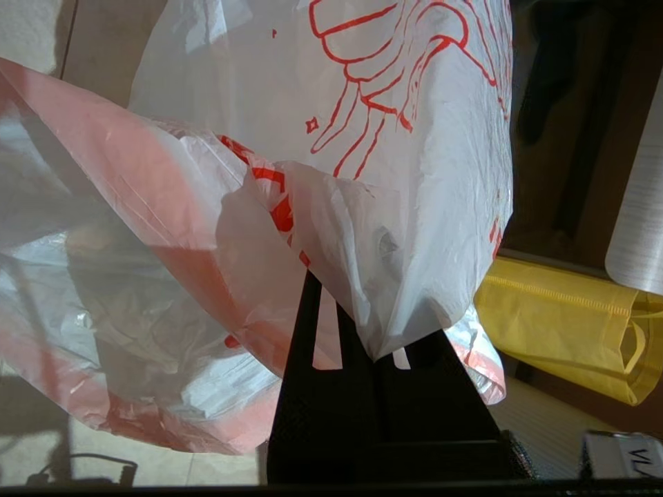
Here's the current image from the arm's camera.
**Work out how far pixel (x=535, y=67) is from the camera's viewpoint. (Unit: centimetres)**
Somewhere near 108.2 cm.

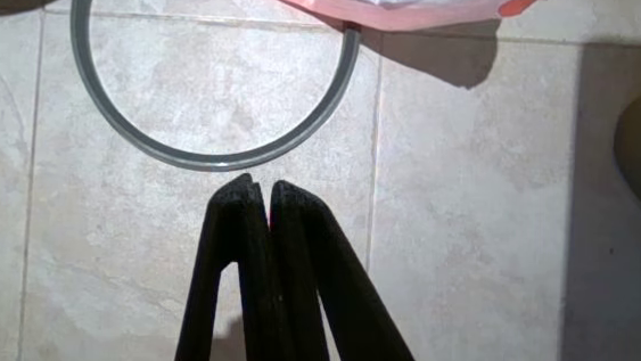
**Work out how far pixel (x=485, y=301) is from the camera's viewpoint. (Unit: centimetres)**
Somewhere near 66.9 cm.

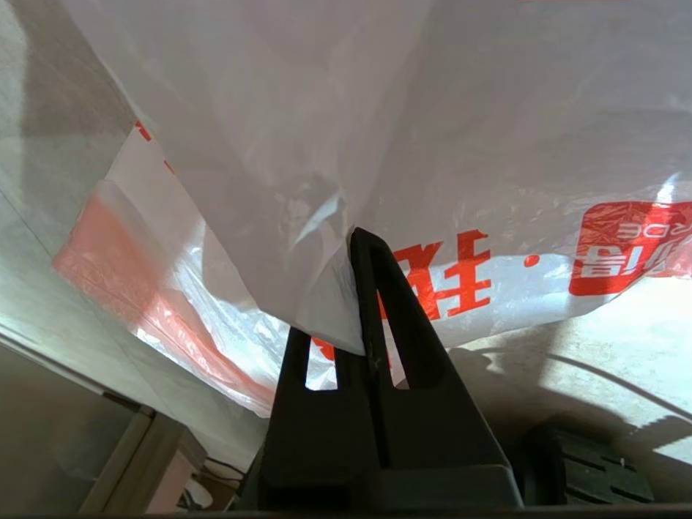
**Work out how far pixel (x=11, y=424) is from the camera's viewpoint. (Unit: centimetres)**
Somewhere near 76.3 cm.

